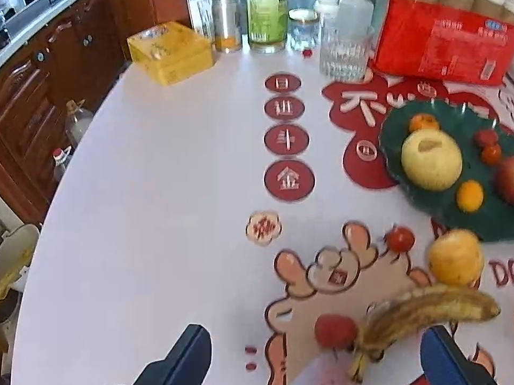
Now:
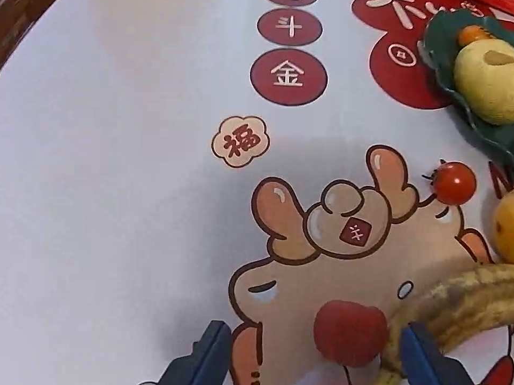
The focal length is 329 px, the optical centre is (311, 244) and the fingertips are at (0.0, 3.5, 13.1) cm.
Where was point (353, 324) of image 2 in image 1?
[336, 327]
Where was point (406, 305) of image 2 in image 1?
[368, 314]
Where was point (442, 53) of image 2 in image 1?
[394, 144]
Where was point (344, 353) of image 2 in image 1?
[332, 345]
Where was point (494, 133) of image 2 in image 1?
[438, 196]
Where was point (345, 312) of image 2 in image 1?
[331, 321]
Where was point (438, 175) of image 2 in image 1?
[388, 236]
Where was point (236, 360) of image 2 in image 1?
[271, 355]
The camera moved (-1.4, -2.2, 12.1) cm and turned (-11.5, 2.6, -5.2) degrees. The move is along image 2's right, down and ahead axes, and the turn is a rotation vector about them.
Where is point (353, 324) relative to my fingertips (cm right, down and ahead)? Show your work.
In image 1: (336, 327)
Lens distortion: small
Without the rotation = (336, 327) rotated by (11.5, -2.6, 5.2) degrees = (316, 260)
Parallax in y = 260 - 324 = -64 px
Pixels from centre = 260 - 244 = 16 px
Depth = (focal length × move down - pixels from centre × move ahead) / parallax = (329 × (-2.2) - 16 × 12.1) / (-64) = (-723.8 - 193.6) / (-64) = -917.4 / (-64) = 14.3 cm
Right of the camera = (x - centre x) × depth / focal length = (353 - 311) × 14.3 / 329 = 1.8 cm
Down from the camera = (y - centre y) × depth / focal length = (324 - 244) × 14.3 / 329 = 3.5 cm
Offset = (right, down, depth) - fingertips = (1.8, 3.5, 14.3) - (0.0, 3.5, 13.1) = (1.8, 0.0, 1.2) cm
Would the fingertips close on that exact spot? maybe
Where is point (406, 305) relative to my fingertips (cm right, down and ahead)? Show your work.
In image 1: (368, 314)
Lens distortion: small
Without the rotation = (368, 314) rotated by (11.5, -2.6, 5.2) degrees = (348, 251)
Parallax in x = 348 - 406 = -58 px
Pixels from centre = 348 - 311 = 37 px
Depth = (focal length × move right - pixels from centre × move ahead) / parallax = (329 × (-1.4) - 37 × 12.1) / (-58) = (-460.6 - 447.7) / (-58) = -908.3 / (-58) = 15.7 cm
Right of the camera ≈ 4.7 cm
Down from the camera ≈ 3.0 cm
Offset = (right, down, depth) - fingertips = (4.7, 3.0, 15.7) - (0.0, 3.5, 13.1) = (4.7, -0.5, 2.6) cm
Would the fingertips close on that exact spot? no
